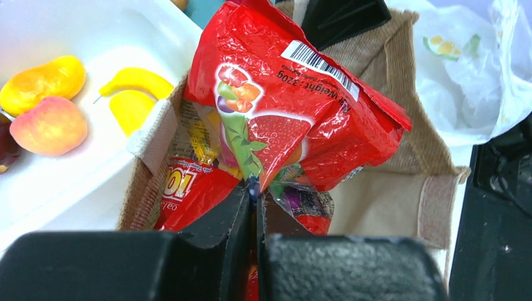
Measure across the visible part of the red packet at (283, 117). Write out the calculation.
Physical size ≈ 10.2 cm
Opposite edges: (197, 48), (351, 171)
Apparent size = √((351 - 197)² + (171 - 48)²) = 197 px
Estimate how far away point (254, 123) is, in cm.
12.3
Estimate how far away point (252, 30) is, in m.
0.130
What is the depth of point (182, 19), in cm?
33.7
